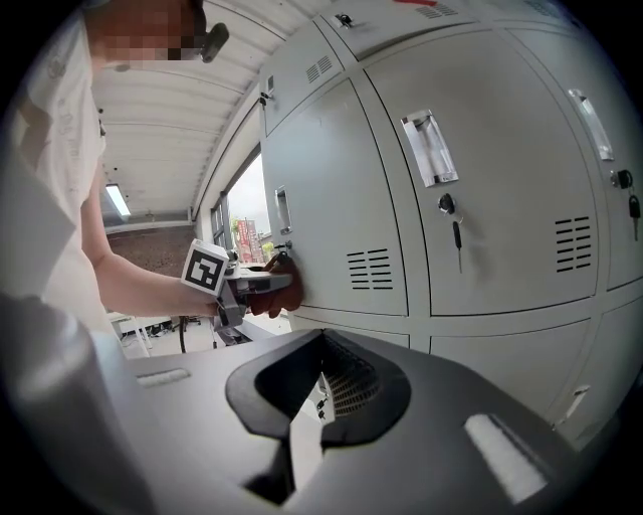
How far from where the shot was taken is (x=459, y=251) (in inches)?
5.63

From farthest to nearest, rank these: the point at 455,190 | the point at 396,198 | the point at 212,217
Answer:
the point at 212,217 > the point at 396,198 > the point at 455,190

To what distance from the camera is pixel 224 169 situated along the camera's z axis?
6.672 feet

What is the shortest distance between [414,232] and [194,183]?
3.931 m

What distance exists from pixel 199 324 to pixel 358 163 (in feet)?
13.810

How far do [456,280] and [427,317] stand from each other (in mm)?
63

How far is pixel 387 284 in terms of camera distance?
20.7cm

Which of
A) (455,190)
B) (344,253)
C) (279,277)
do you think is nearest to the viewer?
(455,190)

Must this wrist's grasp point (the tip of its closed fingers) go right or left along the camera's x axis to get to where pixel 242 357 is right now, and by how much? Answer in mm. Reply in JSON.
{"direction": "left", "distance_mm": 33}

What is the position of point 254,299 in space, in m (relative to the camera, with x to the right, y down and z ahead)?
(-0.128, 0.080, 0.266)

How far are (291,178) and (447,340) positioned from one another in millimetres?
393

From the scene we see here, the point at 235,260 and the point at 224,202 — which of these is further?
the point at 224,202

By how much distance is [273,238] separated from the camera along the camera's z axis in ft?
1.197

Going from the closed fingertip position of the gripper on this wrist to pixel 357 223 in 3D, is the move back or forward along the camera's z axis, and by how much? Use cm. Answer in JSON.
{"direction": "forward", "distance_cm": 11.7}

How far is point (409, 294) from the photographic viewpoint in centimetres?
18.8

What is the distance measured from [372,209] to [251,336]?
85.71 inches

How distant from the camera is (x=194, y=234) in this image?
3.443 meters

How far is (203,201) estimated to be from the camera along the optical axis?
2881mm

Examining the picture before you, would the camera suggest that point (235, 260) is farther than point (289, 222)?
No

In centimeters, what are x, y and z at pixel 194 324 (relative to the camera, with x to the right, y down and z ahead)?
(-300.2, 158.3, 274.2)

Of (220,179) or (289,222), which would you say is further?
(220,179)

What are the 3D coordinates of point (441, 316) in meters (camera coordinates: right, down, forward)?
(0.156, 0.079, 0.162)

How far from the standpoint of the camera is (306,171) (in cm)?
27.0

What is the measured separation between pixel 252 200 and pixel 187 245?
2953mm

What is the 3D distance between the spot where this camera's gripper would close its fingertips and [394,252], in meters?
0.148

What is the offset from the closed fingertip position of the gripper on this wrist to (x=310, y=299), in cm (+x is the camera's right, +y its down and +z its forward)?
(-1.8, 3.7, 20.6)

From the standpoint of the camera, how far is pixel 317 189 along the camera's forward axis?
26.1 cm
